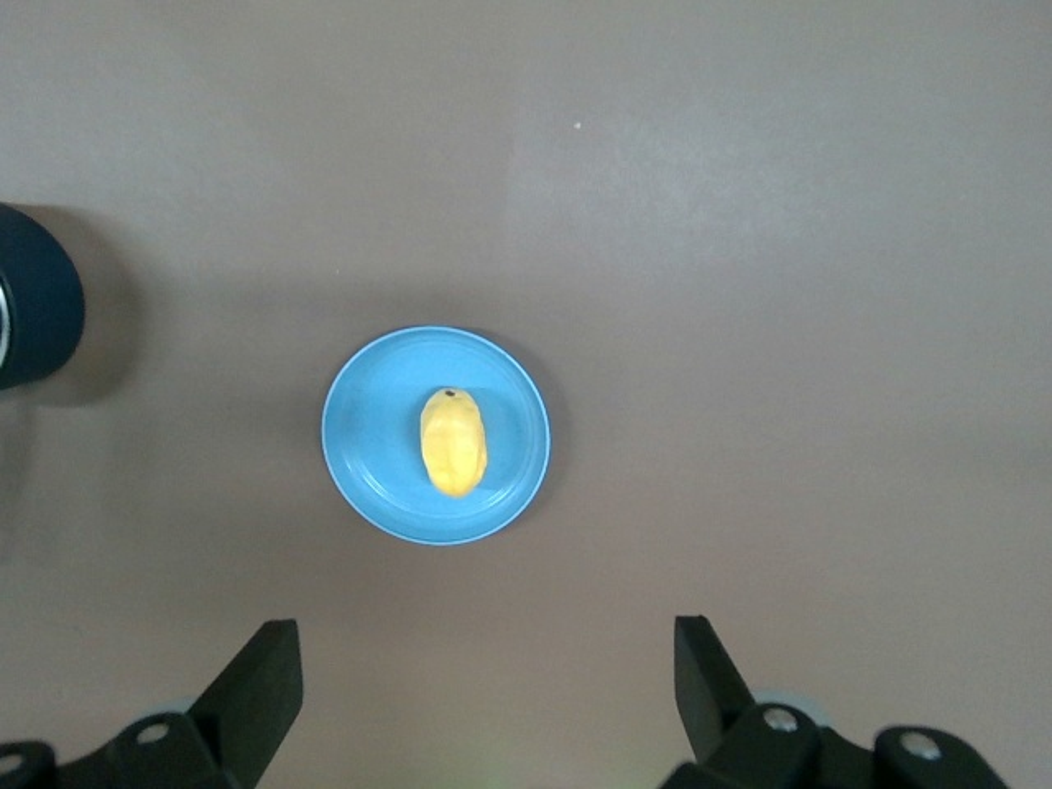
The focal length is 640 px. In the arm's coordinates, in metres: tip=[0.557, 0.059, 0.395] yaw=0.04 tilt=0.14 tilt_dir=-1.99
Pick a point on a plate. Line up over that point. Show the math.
Plate: at (372, 436)
Going straight down, the gripper lands at: (539, 358)
Offset right in the picture ≈ -0.149 m
Offset up in the picture ≈ -0.068 m
Picture right, in the arm's axes = (cos(yaw), sin(yaw)) = (cos(0.04), sin(0.04)) = (0.999, 0.040)
Picture up, in the arm's axes = (-sin(yaw), cos(yaw)) = (-0.040, 0.999)
Move = offset right × picture right + offset up × picture up = -0.149 × (0.999, 0.040) + (-0.068) × (-0.040, 0.999) = (-0.146, -0.074) m
Target = tip + move = (0.557, 0.059) + (-0.146, -0.074) = (0.411, -0.015) m
Distance to move = √((-0.146)² + (-0.074)²) = 0.164 m
Lined up before the move (within 0.02 m)? 0.164 ≥ 0.02, so no
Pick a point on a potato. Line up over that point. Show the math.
Potato: at (452, 442)
Going straight down, the gripper lands at: (539, 358)
Offset right in the picture ≈ -0.066 m
Offset up in the picture ≈ -0.055 m
Picture right, in the arm's axes = (cos(yaw), sin(yaw)) = (cos(0.04), sin(0.04)) = (0.999, 0.040)
Picture up, in the arm's axes = (-sin(yaw), cos(yaw)) = (-0.040, 0.999)
Move = offset right × picture right + offset up × picture up = -0.066 × (0.999, 0.040) + (-0.055) × (-0.040, 0.999) = (-0.064, -0.058) m
Target = tip + move = (0.557, 0.059) + (-0.064, -0.058) = (0.493, 0.001) m
Distance to move = √((-0.064)² + (-0.058)²) = 0.086 m
Lined up before the move (within 0.02 m)? 0.086 ≥ 0.02, so no
